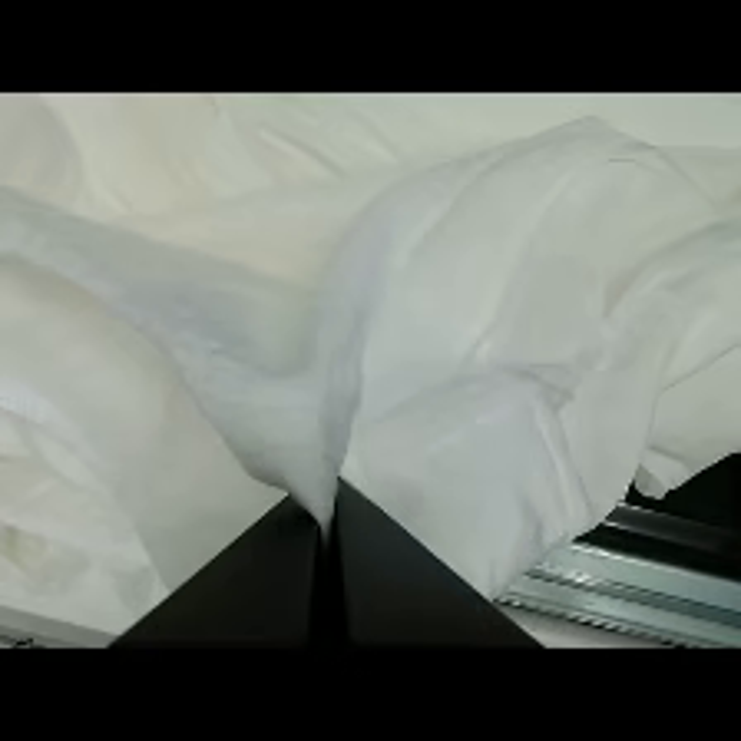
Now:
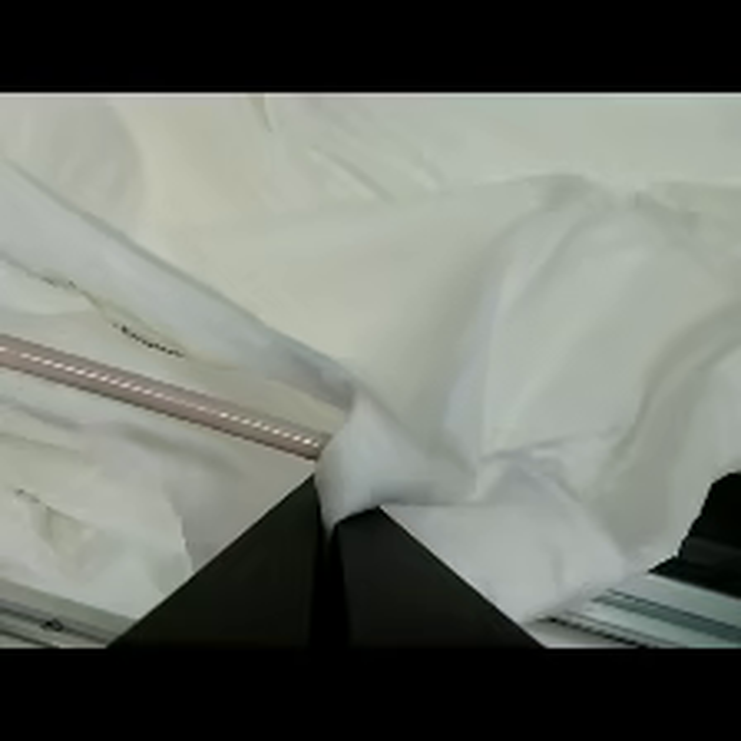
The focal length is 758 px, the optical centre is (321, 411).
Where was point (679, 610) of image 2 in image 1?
[688, 599]
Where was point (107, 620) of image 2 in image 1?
[82, 636]
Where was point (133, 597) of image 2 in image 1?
[107, 611]
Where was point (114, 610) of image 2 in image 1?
[87, 625]
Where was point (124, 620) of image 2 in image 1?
[99, 635]
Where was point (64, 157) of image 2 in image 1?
out of view
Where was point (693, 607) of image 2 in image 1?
[702, 595]
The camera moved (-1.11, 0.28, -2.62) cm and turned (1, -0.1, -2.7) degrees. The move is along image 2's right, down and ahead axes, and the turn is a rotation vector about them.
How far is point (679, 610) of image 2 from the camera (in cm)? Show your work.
In image 1: (688, 599)
Lens distortion: small
Without the rotation = (688, 599) rotated by (-1, 0.1, 2.7) degrees = (682, 631)
Shift in y = 631 − 610 = 21 px
Pixels from centre = 631 − 411 = 220 px
Depth = (focal length × move down − pixels from centre × move ahead) / shift = (758 × 0.28 − 220 × (-2.62)) / 21 = (212.24 − (-576.4)) / 21 = 788.64 / 21 = 37.6 cm
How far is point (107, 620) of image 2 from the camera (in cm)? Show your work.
In image 1: (82, 636)
Lens distortion: small
Without the rotation = (82, 636) rotated by (-1, 0.1, 2.7) degrees = (72, 639)
Shift in x = 72 − 107 = -35 px
Pixels from centre = 72 − 321 = -249 px
Depth = (focal length × move right − pixels from centre × move ahead) / shift = (758 × (-1.11) − (-249) × (-2.62)) / (-35) = (-841.38 − 652.38) / (-35) = -1493.76 / (-35) = 42.7 cm
